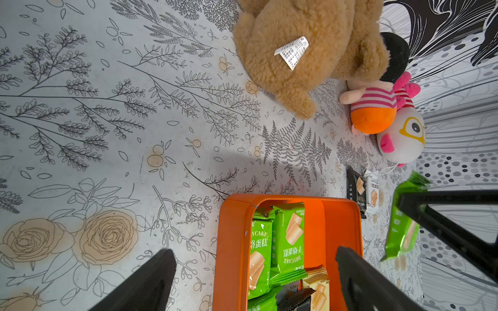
Someone directly in front of the camera, looking back at it, wants to face the black packet at (357,193). Should they turn right or left?
=> Left.
After giving the photo a quarter turn to the left, is the gripper below or above the brown teddy bear?
=> Below.
For an observer way out past the brown teddy bear and the black packet at (357,193), facing the camera, which would be the foreground object, the brown teddy bear or the black packet at (357,193)?
=> The black packet.
If I tell someone to run a cable straight from the camera to one object, which needs more cable, the brown teddy bear or the white packet at (371,175)?
=> The white packet.
